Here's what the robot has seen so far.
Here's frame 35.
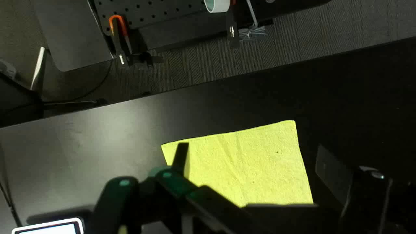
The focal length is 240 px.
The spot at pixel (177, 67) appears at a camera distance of 1368 mm.
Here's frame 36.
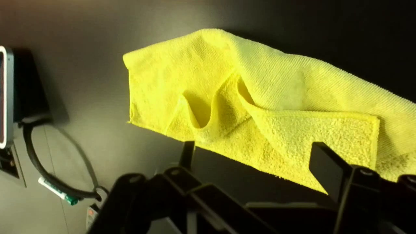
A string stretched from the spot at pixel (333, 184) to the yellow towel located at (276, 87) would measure 96 mm.
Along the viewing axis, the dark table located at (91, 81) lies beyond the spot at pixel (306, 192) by 135 mm.
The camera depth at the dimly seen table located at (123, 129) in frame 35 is 674 mm.
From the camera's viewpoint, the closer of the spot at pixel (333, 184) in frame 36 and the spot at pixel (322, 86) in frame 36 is the spot at pixel (333, 184) in frame 36.
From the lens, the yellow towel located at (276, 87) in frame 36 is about 205 mm away.
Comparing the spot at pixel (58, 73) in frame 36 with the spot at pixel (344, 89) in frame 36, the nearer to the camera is the spot at pixel (344, 89) in frame 36.
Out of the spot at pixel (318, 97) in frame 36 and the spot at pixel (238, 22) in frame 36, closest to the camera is the spot at pixel (318, 97) in frame 36.
